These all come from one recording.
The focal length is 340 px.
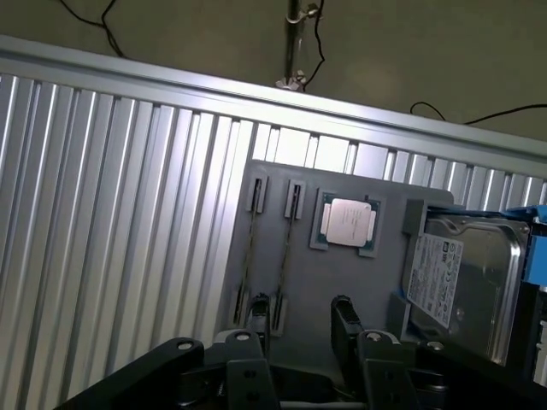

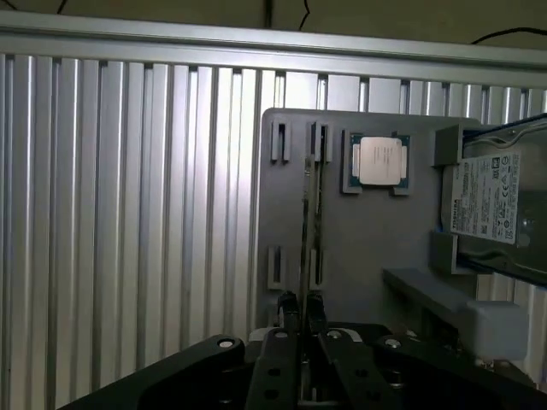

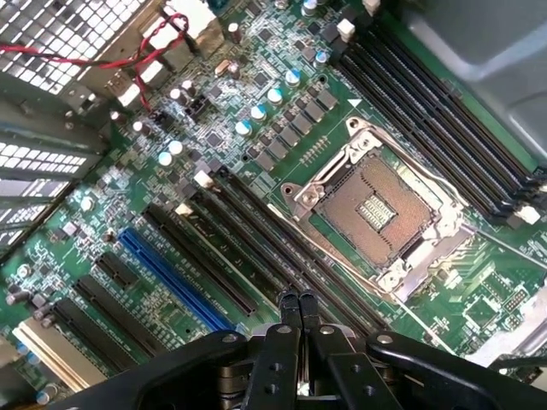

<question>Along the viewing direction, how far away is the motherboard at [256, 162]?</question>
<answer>20.5 centimetres.</answer>
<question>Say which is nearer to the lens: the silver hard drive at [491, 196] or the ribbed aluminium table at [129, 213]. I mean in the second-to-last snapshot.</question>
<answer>The silver hard drive.</answer>
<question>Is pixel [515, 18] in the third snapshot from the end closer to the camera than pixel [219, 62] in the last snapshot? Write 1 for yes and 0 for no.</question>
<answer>0</answer>
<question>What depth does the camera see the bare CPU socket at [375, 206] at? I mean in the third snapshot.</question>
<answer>20.5 centimetres.</answer>
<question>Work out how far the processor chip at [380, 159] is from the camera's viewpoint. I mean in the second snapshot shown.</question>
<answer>29.0 centimetres.</answer>
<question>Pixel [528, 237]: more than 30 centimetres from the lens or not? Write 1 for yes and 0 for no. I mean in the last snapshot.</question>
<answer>0</answer>
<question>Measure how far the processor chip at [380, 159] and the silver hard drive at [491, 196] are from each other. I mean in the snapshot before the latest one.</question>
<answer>8.9 centimetres.</answer>
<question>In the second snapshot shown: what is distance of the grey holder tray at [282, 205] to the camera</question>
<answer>30.0 centimetres.</answer>
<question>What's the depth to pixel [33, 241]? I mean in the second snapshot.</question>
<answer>29.9 centimetres.</answer>
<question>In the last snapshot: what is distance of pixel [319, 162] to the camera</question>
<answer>20.5 centimetres.</answer>
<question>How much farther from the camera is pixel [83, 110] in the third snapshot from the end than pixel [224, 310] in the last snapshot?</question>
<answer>12.1 centimetres.</answer>
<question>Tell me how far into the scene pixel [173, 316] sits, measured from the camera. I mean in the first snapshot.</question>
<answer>33.8 centimetres.</answer>
